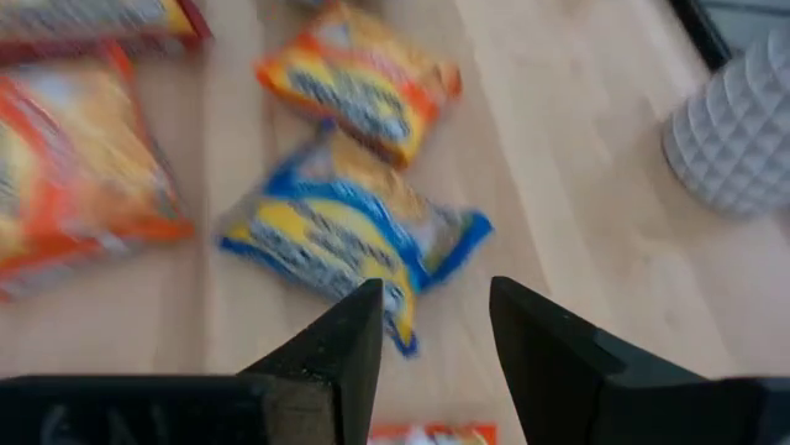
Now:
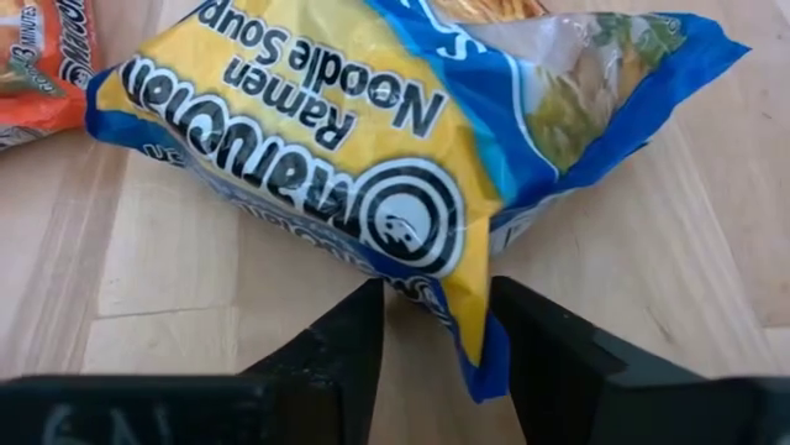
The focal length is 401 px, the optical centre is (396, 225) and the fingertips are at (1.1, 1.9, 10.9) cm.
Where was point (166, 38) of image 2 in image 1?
[271, 213]
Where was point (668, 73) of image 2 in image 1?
[468, 235]
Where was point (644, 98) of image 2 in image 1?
[461, 245]
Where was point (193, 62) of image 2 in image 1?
[289, 227]
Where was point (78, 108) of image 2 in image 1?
[185, 227]
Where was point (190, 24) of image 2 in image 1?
[284, 208]
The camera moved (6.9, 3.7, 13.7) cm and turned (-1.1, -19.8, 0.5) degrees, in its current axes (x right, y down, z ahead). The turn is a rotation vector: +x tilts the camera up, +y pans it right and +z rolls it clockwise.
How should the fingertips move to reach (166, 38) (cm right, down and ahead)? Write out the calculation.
In image 1: (271, 213)
Lens distortion: small
Corrected for the turn = (271, 213) rotated by (1.1, 19.8, -0.5) degrees = (413, 206)
Parallax in x = 413 - 166 = 247 px
Pixels from centre = 413 - 396 = 17 px
Depth = (focal length · move right - pixels from centre · move ahead) / parallax = (401 · 6.9 - 17 · 13.7) / 247 = (2766.9 - 232.9) / 247 = 2534 / 247 = 10.3 cm
Right of the camera = (x - centre x) · depth / focal length = (166 - 396) · 10.3 / 401 = -5.9 cm
Down from the camera = (y - centre y) · depth / focal length = (38 - 225) · 10.3 / 401 = -4.8 cm
From the fingertips = (right, down, depth) - fingertips = (-5.9, -4.8, 10.3) - (1.1, 1.9, 10.9) = (-7.0, -6.7, -0.6) cm
Would closing now pinch that exact spot? no
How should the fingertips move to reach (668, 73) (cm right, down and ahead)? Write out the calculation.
In image 1: (468, 235)
Lens distortion: small
Corrected for the turn = (468, 235) rotated by (1.1, 19.8, -0.5) degrees = (627, 227)
Parallax in y = 227 - 73 = 154 px
Pixels from centre = 227 - 225 = 2 px
Depth = (focal length · move down - pixels from centre · move ahead) / parallax = (401 · 3.7 - 2 · 13.7) / 154 = (1483.7 - 27.4) / 154 = 1456.3 / 154 = 9.5 cm
Right of the camera = (x - centre x) · depth / focal length = (668 - 396) · 9.5 / 401 = 6.4 cm
Down from the camera = (y - centre y) · depth / focal length = (73 - 225) · 9.5 / 401 = -3.6 cm
From the fingertips = (right, down, depth) - fingertips = (6.4, -3.6, 9.5) - (1.1, 1.9, 10.9) = (5.3, -5.5, -1.4) cm
Would closing now pinch that exact spot? no
